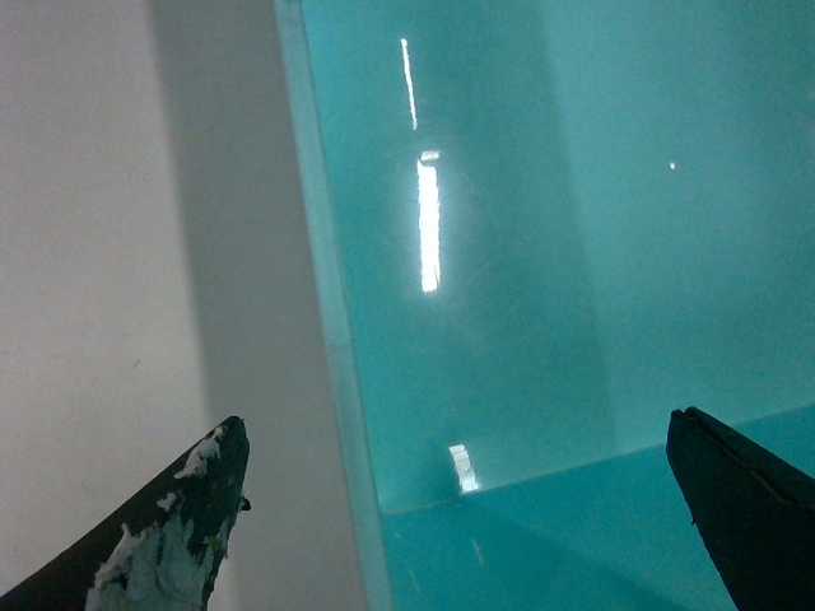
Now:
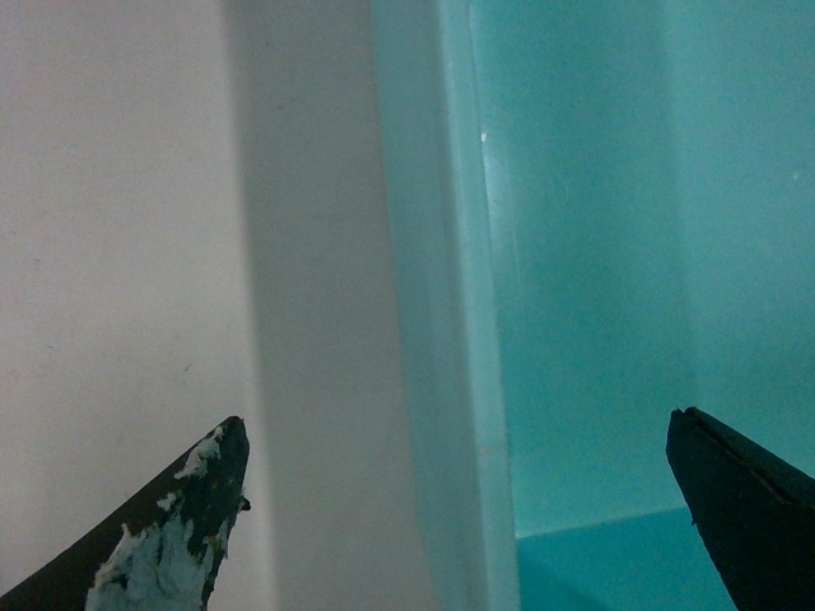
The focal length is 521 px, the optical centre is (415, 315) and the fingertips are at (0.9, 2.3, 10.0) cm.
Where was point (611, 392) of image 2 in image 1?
[531, 366]
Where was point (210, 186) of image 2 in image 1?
[148, 201]
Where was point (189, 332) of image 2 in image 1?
[135, 332]
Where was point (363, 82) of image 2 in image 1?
[282, 101]
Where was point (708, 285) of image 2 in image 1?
[605, 263]
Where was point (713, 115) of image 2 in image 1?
[596, 110]
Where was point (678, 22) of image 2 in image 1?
[557, 30]
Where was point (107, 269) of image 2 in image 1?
[54, 279]
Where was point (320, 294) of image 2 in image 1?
[255, 293]
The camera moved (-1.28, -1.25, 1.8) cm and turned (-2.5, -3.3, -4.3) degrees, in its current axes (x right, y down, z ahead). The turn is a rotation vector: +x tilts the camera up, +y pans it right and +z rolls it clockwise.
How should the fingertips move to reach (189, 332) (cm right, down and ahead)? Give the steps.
In image 1: (135, 332)
Lens distortion: small
Corrected for the turn = (135, 332) rotated by (2.5, 3.3, 4.3) degrees = (173, 290)
Parallax in y = 290 - 332 = -42 px
Pixels from centre = 290 - 315 = -25 px
Depth = (focal length * move down - pixels from centre * move ahead) / parallax = (521 * (-1.25) - (-25) * 1.8) / (-42) = (-651.25 - (-45)) / (-42) = -606.25 / (-42) = 14.4 cm
Right of the camera = (x - centre x) * depth / focal length = (189 - 415) * 14.4 / 521 = -6.2 cm
Down from the camera = (y - centre y) * depth / focal length = (332 - 315) * 14.4 / 521 = 0.5 cm
From the fingertips = (right, down, depth) - fingertips = (-6.2, 0.5, 14.4) - (0.9, 2.3, 10.0) = (-7.1, -1.8, 4.4) cm
Would closing now pinch that exact spot? no
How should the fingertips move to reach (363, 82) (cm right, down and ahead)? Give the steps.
In image 1: (282, 101)
Lens distortion: small
Corrected for the turn = (282, 101) rotated by (2.5, 3.3, 4.3) degrees = (329, 68)
Parallax in x = 329 - 363 = -34 px
Pixels from centre = 329 - 415 = -86 px
Depth = (focal length * move right - pixels from centre * move ahead) / parallax = (521 * (-1.28) - (-86) * 1.8) / (-34) = (-666.88 - (-154.8)) / (-34) = -512.08 / (-34) = 15.1 cm
Right of the camera = (x - centre x) * depth / focal length = (363 - 415) * 15.1 / 521 = -1.5 cm
Down from the camera = (y - centre y) * depth / focal length = (82 - 315) * 15.1 / 521 = -6.8 cm
From the fingertips = (right, down, depth) - fingertips = (-1.5, -6.8, 15.1) - (0.9, 2.3, 10.0) = (-2.4, -9.1, 5.1) cm
Would closing now pinch that exact spot? no
